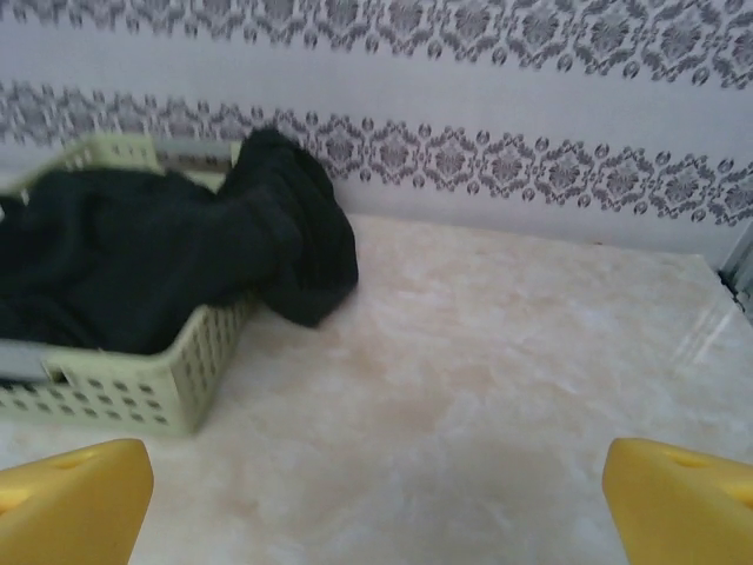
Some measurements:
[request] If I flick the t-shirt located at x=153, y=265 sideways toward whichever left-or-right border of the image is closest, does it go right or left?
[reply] Left
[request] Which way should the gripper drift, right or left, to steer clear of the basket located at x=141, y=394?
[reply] Right
